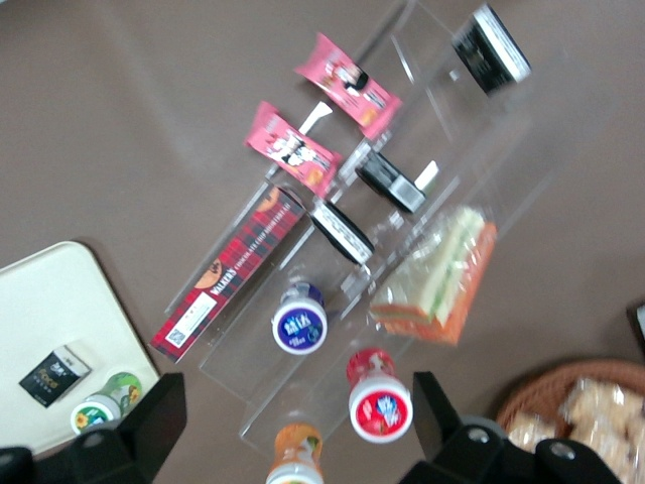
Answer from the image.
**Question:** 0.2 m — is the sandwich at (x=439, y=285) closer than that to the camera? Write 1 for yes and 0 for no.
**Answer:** 0

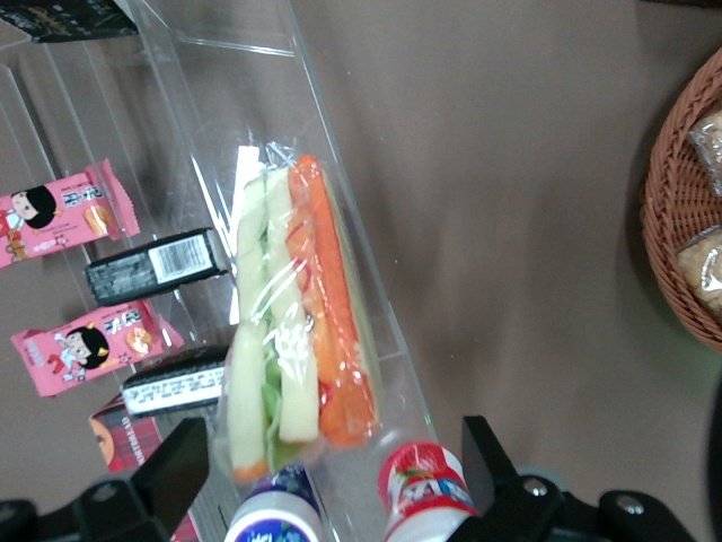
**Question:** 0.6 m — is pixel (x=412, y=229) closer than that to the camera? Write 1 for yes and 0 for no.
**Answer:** 1

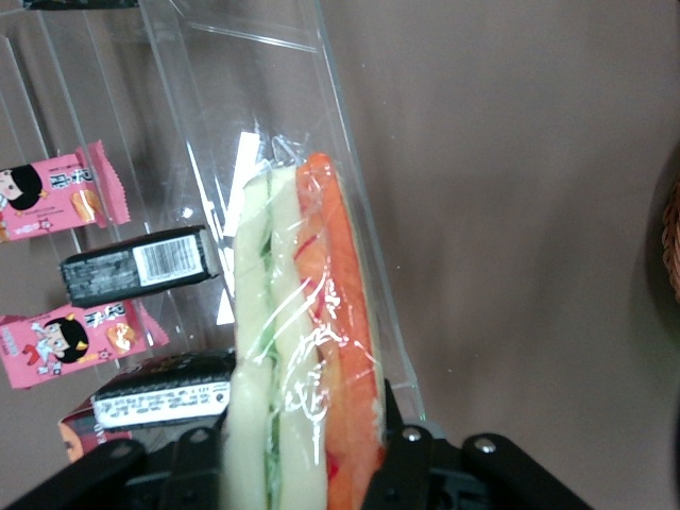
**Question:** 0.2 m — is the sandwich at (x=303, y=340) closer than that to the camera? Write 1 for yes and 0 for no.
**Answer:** 1

